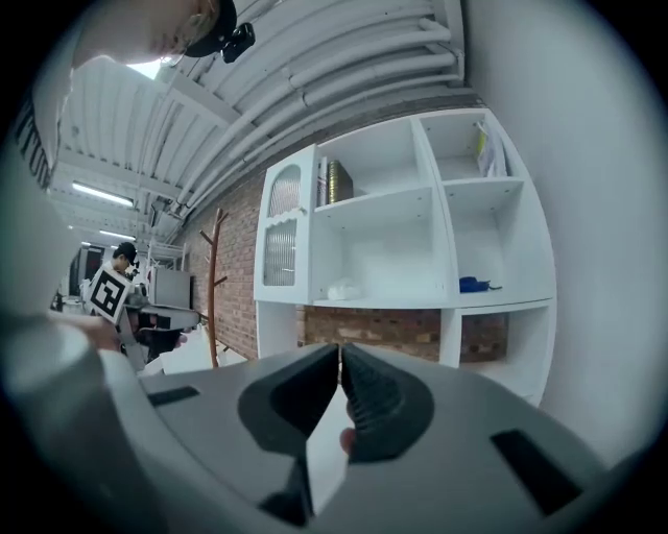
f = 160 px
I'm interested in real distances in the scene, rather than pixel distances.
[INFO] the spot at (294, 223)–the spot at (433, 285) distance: 22 in.
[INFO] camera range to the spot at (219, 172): 53 in.
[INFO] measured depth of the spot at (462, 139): 17 in.
